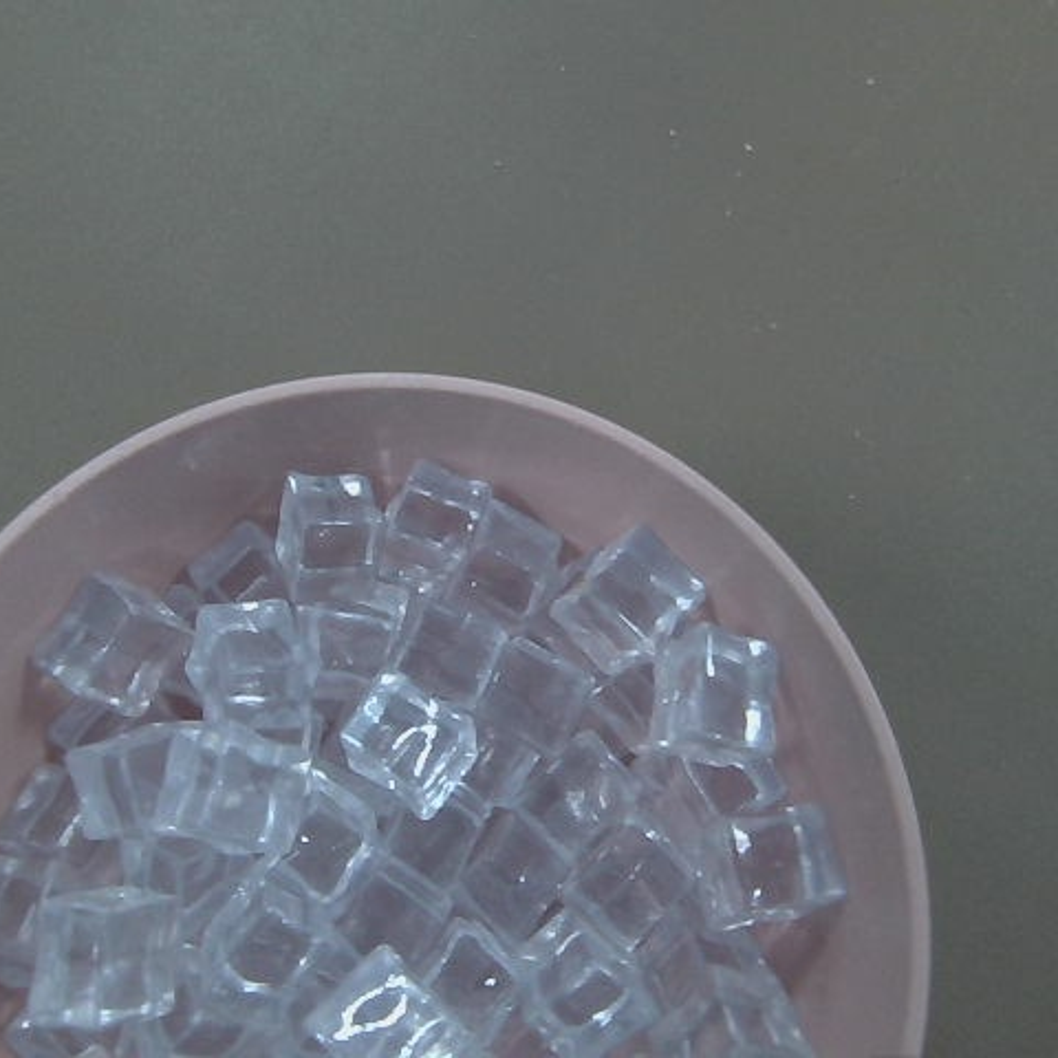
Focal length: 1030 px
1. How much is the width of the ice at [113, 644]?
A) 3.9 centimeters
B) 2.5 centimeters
B
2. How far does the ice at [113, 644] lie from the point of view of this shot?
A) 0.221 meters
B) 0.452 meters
A
